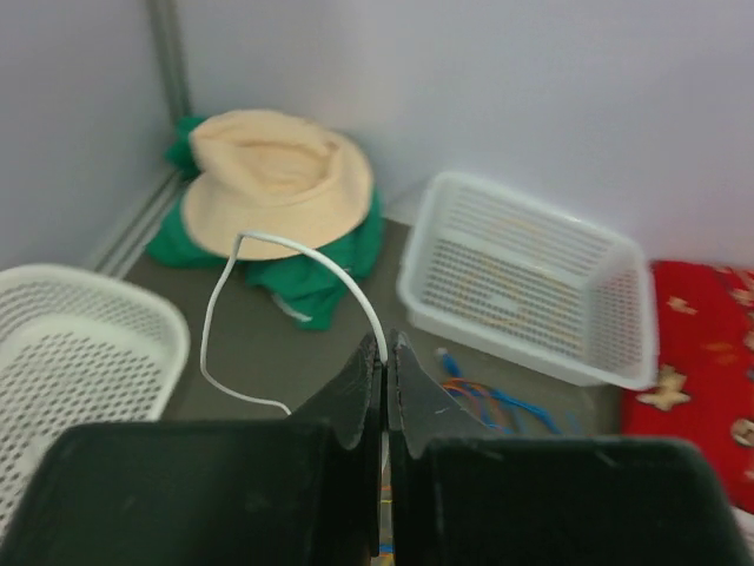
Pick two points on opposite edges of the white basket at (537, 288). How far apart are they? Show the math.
True span ~ 35.6 cm
Edges: (410, 239), (655, 327)
Span in the image = sqrt((655 - 410)**2 + (327 - 239)**2) = 260 px
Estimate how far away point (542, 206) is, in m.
0.71
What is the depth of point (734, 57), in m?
0.49
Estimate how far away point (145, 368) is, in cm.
55.2
